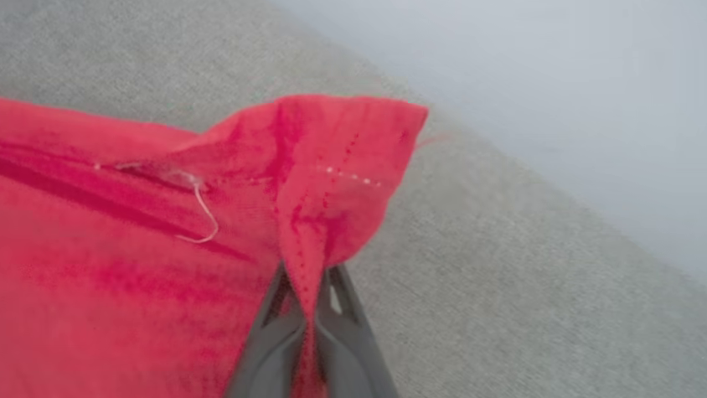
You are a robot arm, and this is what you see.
The photo places point (513, 189) at a depth of 28.8cm.
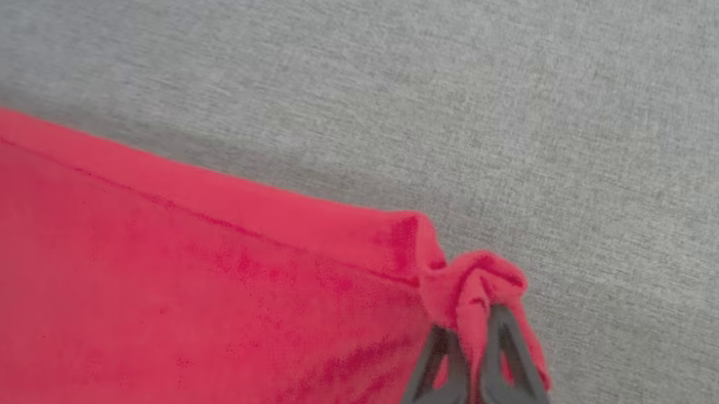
The photo places point (675, 249) at a depth of 15.8cm.
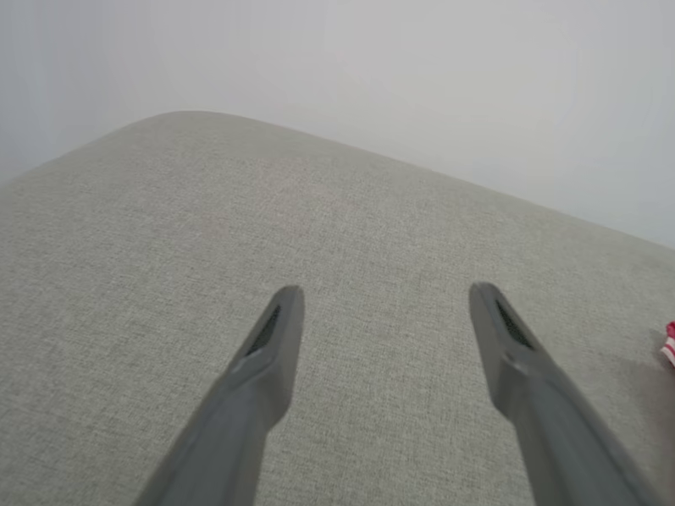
The photo places point (639, 430) at a depth of 22.2cm.
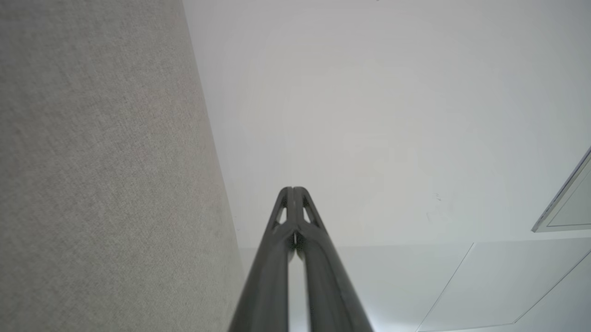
The photo places point (194, 322) at a depth of 30.1cm.
